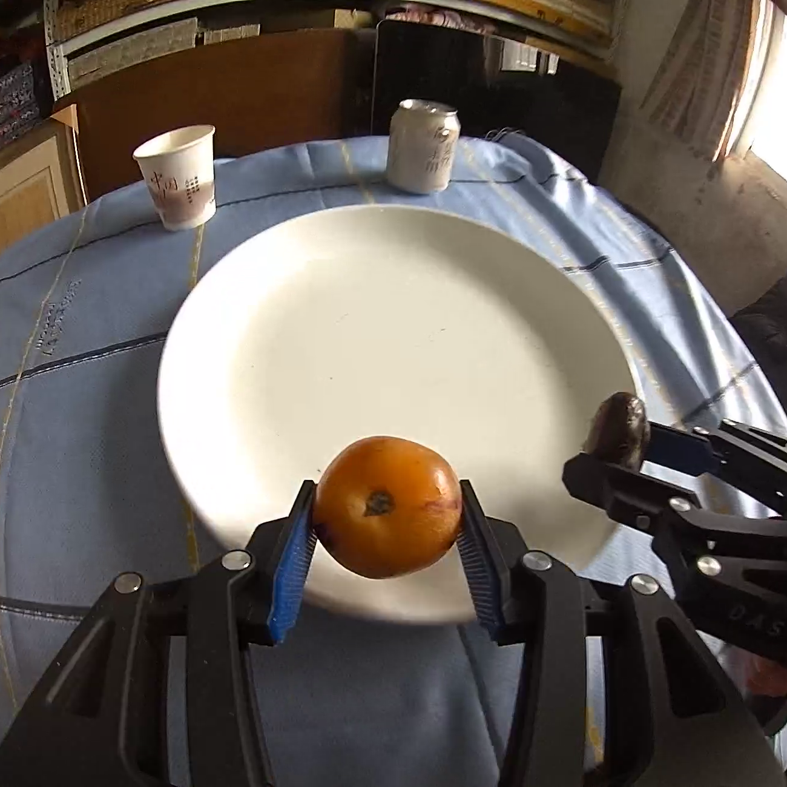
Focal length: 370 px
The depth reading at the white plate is 21.6 centimetres.
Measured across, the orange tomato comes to 4.1 centimetres.
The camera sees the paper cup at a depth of 21.5 centimetres.
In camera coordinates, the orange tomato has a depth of 9.4 centimetres.
